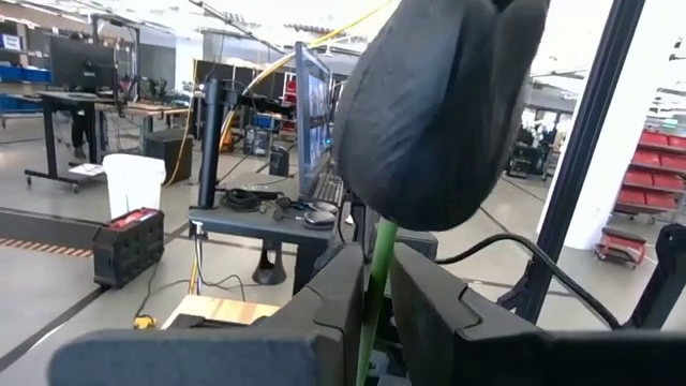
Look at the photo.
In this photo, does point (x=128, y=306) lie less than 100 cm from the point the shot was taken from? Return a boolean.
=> false
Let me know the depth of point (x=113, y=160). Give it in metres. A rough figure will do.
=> about 2.71 m
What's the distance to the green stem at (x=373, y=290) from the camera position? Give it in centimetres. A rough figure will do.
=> about 10 cm
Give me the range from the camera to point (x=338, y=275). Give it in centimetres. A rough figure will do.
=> about 8 cm
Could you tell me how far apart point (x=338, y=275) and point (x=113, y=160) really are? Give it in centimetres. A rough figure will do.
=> about 322 cm
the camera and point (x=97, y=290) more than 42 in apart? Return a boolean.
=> true
